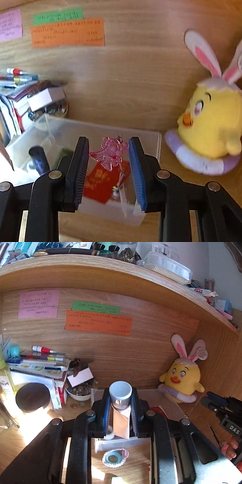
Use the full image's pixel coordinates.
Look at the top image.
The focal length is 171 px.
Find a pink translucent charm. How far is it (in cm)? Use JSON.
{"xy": [111, 152], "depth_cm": 13.0}
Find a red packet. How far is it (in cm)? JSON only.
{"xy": [102, 182], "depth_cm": 22.9}
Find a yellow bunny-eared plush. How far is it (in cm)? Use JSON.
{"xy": [212, 127], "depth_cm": 23.2}
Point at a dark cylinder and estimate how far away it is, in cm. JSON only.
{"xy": [39, 158], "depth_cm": 23.8}
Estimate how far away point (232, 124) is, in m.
0.212
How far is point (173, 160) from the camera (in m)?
0.330
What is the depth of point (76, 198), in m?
0.067
